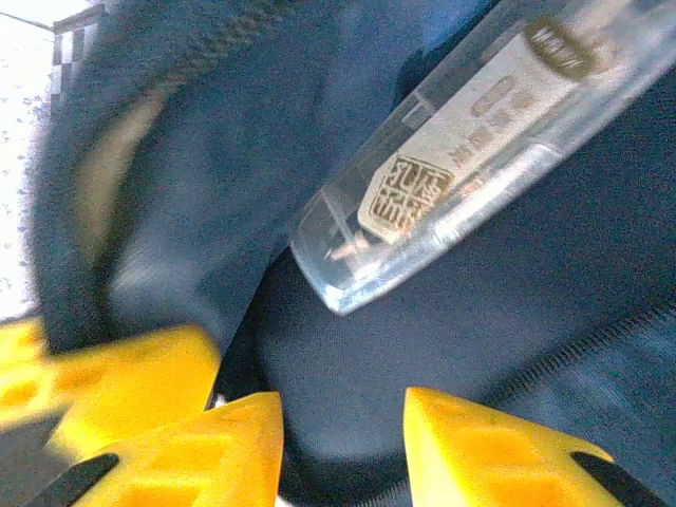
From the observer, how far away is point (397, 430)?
0.143 meters

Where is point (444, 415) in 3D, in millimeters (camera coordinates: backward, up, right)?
(-77, -30, 20)

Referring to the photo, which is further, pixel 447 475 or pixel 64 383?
pixel 64 383

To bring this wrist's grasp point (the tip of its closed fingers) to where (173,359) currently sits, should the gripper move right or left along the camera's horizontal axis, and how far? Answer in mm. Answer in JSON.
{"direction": "left", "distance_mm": 43}

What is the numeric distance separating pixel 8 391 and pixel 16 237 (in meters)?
0.713

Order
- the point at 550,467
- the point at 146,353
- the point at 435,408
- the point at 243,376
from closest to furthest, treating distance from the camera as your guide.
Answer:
1. the point at 550,467
2. the point at 435,408
3. the point at 146,353
4. the point at 243,376

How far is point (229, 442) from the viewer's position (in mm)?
70

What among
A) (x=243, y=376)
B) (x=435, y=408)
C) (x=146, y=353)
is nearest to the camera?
(x=435, y=408)

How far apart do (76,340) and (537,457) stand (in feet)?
0.377

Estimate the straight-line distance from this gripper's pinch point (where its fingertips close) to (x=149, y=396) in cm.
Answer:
4.5

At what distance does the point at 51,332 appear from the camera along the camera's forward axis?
0.108 meters

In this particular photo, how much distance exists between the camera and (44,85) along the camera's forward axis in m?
0.678

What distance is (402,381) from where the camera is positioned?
0.143 metres

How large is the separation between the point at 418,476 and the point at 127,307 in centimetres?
9.4

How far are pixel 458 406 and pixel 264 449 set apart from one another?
0.038 m

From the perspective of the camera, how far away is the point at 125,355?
0.100 metres

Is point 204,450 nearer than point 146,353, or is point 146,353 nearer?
point 204,450

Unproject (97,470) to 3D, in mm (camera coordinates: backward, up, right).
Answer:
(-60, -32, -36)

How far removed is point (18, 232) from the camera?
2.119ft

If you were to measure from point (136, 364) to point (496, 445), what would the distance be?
0.081m

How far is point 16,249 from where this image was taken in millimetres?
644

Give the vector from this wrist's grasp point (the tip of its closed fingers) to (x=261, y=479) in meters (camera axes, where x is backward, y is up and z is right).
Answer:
(0.021, -0.004, -0.015)

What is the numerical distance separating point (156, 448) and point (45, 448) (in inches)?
1.17

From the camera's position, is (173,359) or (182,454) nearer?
(182,454)

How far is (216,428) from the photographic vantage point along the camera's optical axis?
0.239 ft

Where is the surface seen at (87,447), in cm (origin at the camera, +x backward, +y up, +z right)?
(-8.0, -3.8, -4.9)

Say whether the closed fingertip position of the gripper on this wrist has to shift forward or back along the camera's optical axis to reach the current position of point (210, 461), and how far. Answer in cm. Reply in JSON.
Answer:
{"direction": "back", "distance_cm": 2.0}
